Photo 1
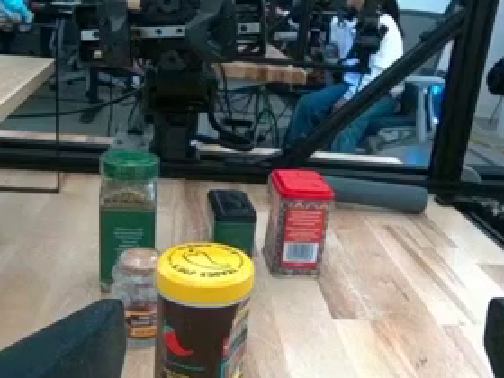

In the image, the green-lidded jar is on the left.
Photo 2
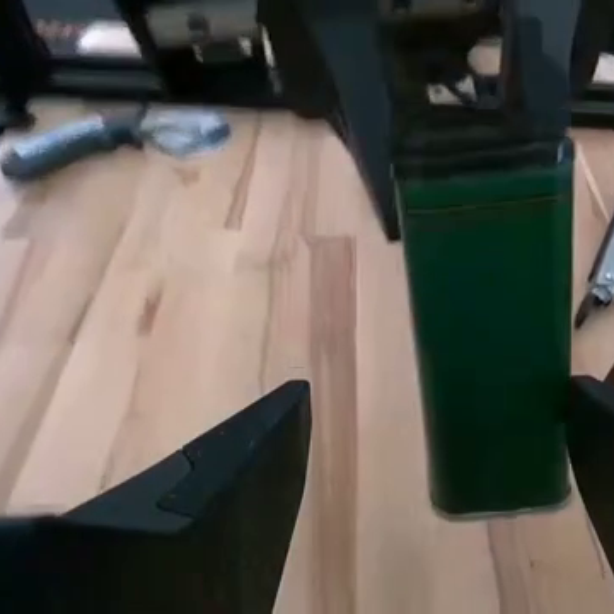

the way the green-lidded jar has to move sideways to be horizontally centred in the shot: left.
